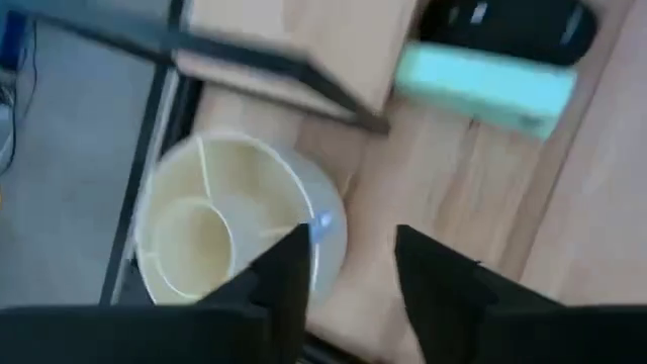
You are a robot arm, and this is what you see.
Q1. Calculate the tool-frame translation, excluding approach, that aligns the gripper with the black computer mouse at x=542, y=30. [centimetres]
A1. right by 14.2cm; up by 8.0cm

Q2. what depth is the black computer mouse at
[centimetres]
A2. 22.8cm

